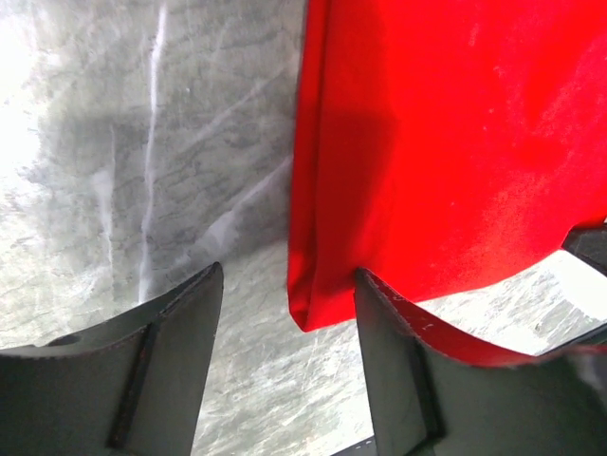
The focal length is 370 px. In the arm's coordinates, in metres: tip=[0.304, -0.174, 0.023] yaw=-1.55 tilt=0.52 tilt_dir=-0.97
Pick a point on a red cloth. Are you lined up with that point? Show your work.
Red cloth: at (450, 165)
Spot straight below the gripper: (274, 255)
Gap right in the picture ≈ 0.082 m
Gap up in the picture ≈ 0.029 m
Picture right, in the arm's axes = (cos(yaw), sin(yaw)) = (cos(-1.55), sin(-1.55)) = (0.021, -1.000)
Picture up, in the arm's axes = (-sin(yaw), cos(yaw)) = (1.000, 0.021)
Move = gap right * picture right + gap up * picture up = 0.082 * (0.021, -1.000) + 0.029 * (1.000, 0.021) = (0.031, -0.081) m
Target = tip + move = (0.304, -0.174) + (0.031, -0.081) = (0.335, -0.255) m
Distance to move = sqrt(0.031^2 + (-0.081)^2) = 0.087 m
Lined up (within 0.02 m)? 0.087 >= 0.02, so no
